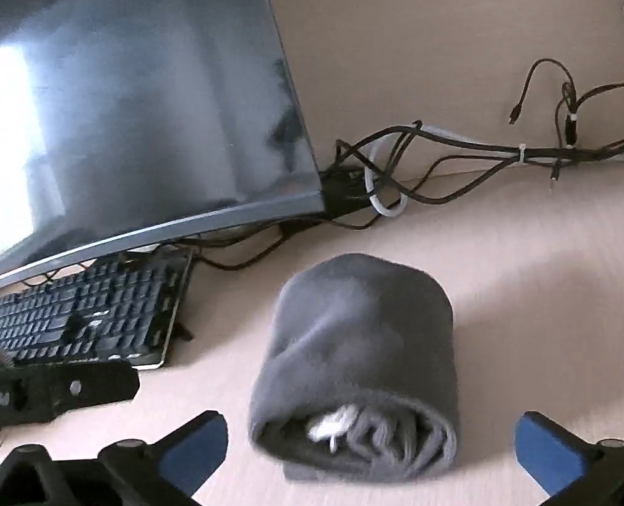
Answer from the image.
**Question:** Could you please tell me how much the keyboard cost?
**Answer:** Sorry, I can't tell its price.

**Question:** the depth at the dark grey garment @ <359, 364>? [centimeters] Use a full sentence.
**Answer:** Seen from the camera, the dark grey garment @ <359, 364> lies at a depth of 23.8cm.

**Question:** How far is the spot at pixel <38, 358> from me, looking through this camera? [centimeters] Use a full sentence.
**Answer:** Measured from the camera, the spot at pixel <38, 358> is 46.4cm away.

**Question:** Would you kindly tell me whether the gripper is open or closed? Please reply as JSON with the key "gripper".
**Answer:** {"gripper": "open"}

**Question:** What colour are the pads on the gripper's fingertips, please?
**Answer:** Blue

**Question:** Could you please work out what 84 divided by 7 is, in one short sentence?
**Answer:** 84 divided by 7 is 12.

**Question:** how much deeper in the frame is the black keyboard @ <80, 314> than the spot at pixel <134, 113>
[centimeters] Use a full sentence.
**Answer:** The depth gap between the spot at pixel <134, 113> and the farther black keyboard @ <80, 314> is 11.3cm.

**Question:** Depth estimate for the dark curved monitor @ <99, 86>, please. [centimeters] Use a full sentence.
**Answer:** The distance from the camera to the dark curved monitor @ <99, 86> is 37.9cm.

